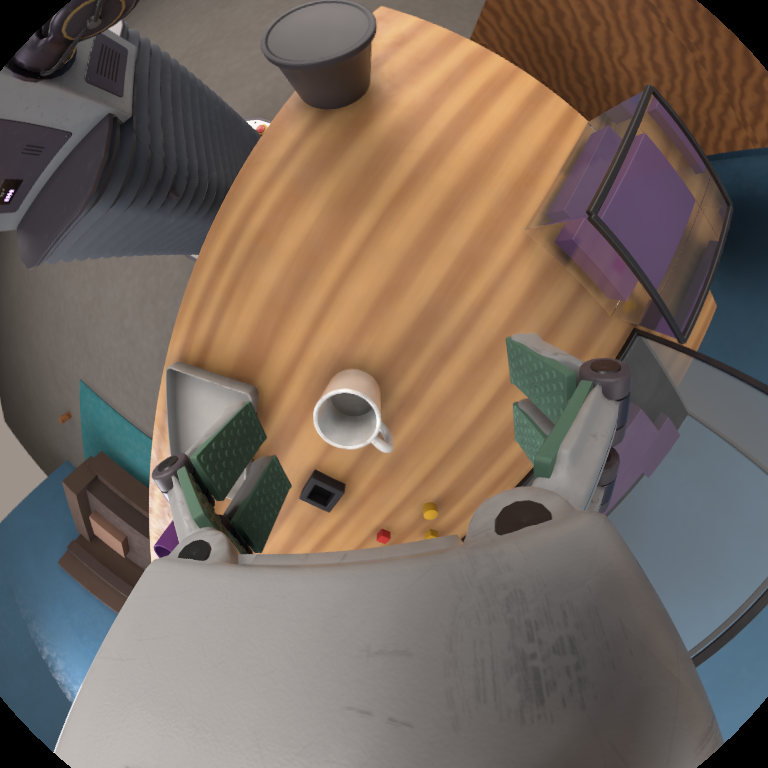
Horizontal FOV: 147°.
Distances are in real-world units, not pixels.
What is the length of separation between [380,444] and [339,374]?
93 millimetres

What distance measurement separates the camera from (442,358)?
1.153 feet

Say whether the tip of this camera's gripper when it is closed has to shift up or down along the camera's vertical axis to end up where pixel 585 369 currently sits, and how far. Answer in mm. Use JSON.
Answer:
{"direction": "up", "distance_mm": 21}

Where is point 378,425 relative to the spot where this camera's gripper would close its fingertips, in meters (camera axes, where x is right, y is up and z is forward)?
(-0.006, -0.026, 0.174)

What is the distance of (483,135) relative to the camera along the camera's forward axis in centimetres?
25.0

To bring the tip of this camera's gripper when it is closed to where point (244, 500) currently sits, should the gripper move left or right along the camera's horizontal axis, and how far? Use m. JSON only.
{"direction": "left", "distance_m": 0.057}

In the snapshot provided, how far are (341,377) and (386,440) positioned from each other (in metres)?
0.091

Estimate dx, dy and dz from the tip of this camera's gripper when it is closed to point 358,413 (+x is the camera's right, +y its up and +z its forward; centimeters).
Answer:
(-3.3, -2.0, 24.4)

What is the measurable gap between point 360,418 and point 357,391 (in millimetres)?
84

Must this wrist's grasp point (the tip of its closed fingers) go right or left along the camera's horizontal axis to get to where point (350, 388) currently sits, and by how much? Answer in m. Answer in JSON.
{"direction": "left", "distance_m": 0.034}

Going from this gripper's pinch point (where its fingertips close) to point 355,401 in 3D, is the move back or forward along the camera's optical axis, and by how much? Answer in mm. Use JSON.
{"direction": "forward", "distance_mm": 238}

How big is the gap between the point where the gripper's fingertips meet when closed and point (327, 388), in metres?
0.196

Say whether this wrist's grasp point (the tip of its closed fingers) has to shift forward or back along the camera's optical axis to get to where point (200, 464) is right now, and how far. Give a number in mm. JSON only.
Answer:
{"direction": "back", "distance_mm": 43}

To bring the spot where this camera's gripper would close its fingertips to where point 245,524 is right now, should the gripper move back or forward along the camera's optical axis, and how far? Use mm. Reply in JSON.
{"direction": "back", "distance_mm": 30}

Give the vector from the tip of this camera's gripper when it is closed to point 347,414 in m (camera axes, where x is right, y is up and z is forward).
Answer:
(-0.047, -0.022, 0.245)

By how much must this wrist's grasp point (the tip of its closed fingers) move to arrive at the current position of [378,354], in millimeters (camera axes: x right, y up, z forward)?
(-7, 51, 222)

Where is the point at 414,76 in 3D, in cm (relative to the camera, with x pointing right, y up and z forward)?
(3.7, 36.9, 22.0)

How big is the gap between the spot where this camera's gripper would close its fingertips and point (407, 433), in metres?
0.267

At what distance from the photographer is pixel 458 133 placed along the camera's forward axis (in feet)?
0.824

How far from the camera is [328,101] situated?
0.219 meters
